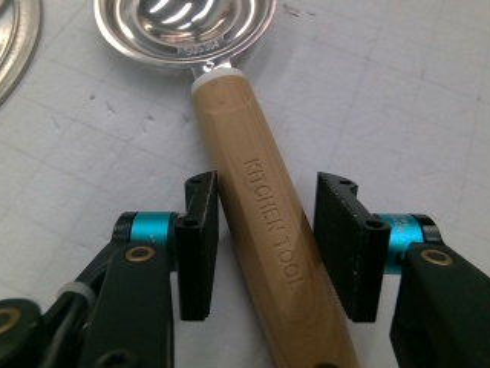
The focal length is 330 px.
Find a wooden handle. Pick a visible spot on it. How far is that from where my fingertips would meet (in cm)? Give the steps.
Where the fingertips would meet: at (264, 206), depth ~ 11.4 cm
Wooden handle: at (288, 282), depth ~ 8.2 cm
Forward = object depth - fingertip depth = 8.2 - 11.4 = -3.2 cm
Right of the fingertips ~ 0.3 cm
Down from the fingertips ~ 1.7 cm
Straight-line distance = sqrt(forward**2 + right**2 + down**2) = sqrt((-3.2)**2 + 0.3**2 + 1.7**2) = 3.6 cm
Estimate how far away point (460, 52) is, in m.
0.145
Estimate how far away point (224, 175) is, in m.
0.093
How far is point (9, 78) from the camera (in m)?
0.130
